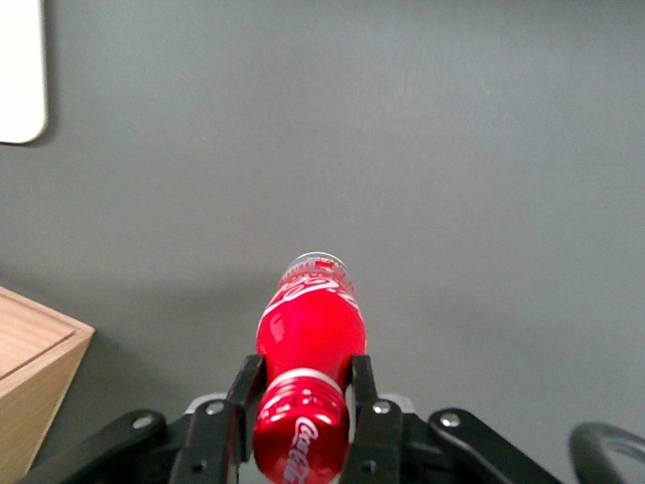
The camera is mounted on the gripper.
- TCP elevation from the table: 35 cm
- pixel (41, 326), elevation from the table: 4 cm
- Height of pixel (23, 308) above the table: 2 cm
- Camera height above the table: 49 cm
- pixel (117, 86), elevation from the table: 0 cm
